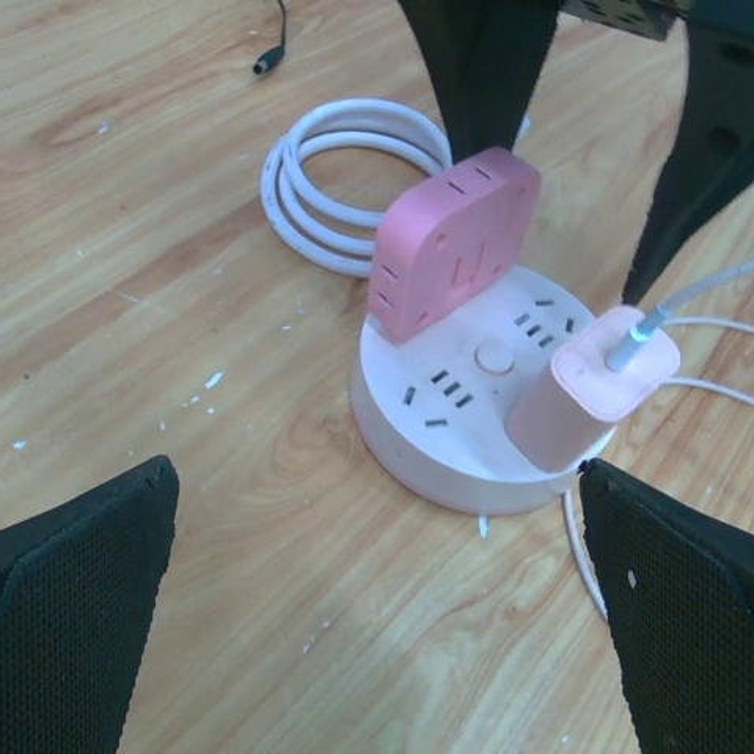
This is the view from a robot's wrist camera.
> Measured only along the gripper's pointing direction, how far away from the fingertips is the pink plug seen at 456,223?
0.092 m forward.
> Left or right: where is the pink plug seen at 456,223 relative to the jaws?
It's right for the pink plug seen at 456,223.
